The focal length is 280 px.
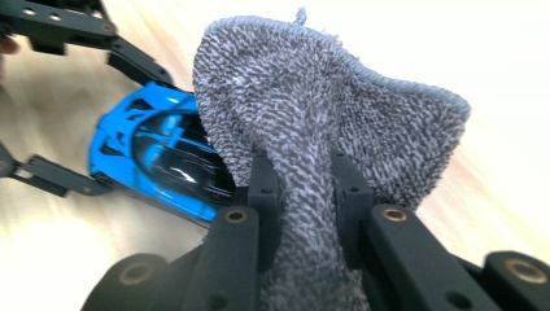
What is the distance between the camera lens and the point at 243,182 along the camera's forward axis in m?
0.099

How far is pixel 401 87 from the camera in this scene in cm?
8.5

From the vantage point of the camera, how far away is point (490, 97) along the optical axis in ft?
0.577

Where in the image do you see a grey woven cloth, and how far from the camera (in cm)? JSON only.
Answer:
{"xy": [331, 123], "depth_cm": 9.2}

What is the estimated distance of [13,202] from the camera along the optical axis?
0.171 meters

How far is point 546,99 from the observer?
17.3 cm

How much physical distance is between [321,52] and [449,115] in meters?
0.042

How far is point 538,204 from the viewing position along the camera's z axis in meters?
0.149

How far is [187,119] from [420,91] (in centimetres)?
11.2

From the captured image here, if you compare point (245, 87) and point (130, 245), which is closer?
point (245, 87)

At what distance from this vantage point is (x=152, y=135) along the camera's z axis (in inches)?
6.06

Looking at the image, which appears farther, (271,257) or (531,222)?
(531,222)

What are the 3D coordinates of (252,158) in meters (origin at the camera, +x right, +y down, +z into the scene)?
(-0.008, 0.001, 0.097)

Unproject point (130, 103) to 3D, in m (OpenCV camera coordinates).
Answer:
(-0.087, -0.031, 0.170)

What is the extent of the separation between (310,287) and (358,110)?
0.184ft

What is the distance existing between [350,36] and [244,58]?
13.9 centimetres

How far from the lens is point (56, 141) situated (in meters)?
0.186

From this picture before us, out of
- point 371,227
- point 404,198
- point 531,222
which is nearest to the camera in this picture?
point 371,227
